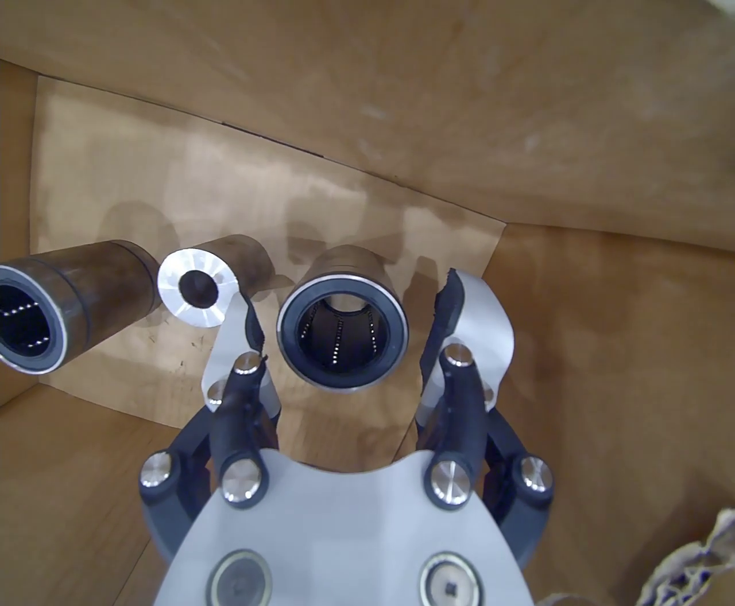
Q: How far does the linear bearing located at (343, 327) lie from the point of view of this shot? Tell me briefly.
A: Roughly 14.2 centimeters from the viewpoint.
Q: Okay, the surface at (301, 241) versus the surface at (225, 361): which one's closer to the camera? Answer in a sentence.
A: Pretty sure it's the surface at (225, 361).
Q: The surface at (632, 350) or the surface at (140, 446): which one is nearer the camera? Tell me briefly.
A: Looks like the surface at (632, 350).
